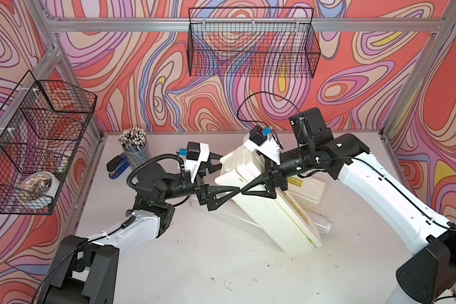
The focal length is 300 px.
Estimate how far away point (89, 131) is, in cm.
121.2
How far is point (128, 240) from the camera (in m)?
0.538
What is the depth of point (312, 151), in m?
0.600
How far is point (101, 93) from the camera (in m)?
1.115
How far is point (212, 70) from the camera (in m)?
1.058
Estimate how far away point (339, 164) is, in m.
0.543
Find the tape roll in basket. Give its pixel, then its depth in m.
(44, 183), 0.743 m
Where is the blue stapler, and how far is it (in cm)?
(115, 165), 106.6 cm
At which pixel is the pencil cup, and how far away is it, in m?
(133, 141), 0.950 m
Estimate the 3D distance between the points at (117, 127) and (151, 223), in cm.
73.9
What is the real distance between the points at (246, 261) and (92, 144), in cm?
79.7
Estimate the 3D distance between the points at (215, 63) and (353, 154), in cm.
64.1
